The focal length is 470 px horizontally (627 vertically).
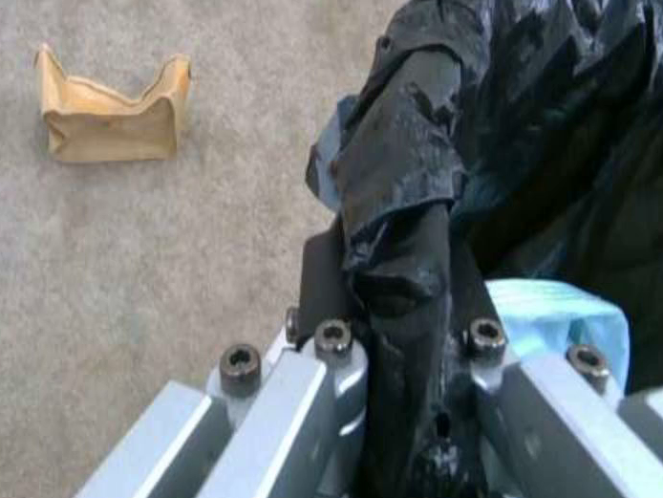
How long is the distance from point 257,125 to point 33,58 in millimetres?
283

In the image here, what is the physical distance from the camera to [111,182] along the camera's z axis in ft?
1.749

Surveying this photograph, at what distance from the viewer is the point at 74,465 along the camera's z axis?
1.309ft

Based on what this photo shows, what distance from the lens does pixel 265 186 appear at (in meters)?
0.597

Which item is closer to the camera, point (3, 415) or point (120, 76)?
point (3, 415)

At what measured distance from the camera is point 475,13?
137mm

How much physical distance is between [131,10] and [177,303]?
37.6cm

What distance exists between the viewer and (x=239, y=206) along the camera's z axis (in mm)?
571

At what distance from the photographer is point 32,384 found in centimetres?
41.7

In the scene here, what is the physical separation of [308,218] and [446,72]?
472 millimetres

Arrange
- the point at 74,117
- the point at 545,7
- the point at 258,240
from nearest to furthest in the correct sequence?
1. the point at 545,7
2. the point at 74,117
3. the point at 258,240

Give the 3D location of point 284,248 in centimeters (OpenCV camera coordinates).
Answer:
(-5.7, -0.1, 56.5)

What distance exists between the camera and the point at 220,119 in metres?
0.627

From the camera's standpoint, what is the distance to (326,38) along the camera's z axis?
2.572 ft

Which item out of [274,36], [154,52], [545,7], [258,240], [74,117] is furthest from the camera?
[274,36]

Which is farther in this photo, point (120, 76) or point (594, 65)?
point (120, 76)

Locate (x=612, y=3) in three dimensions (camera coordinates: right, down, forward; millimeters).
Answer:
(101, -66, 163)

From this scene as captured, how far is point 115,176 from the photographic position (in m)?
0.538

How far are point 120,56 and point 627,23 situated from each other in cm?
61.9

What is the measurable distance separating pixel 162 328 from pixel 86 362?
0.072m

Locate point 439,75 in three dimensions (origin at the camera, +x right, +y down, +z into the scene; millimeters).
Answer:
(30, -36, 126)

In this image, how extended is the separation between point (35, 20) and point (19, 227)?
25.7 centimetres
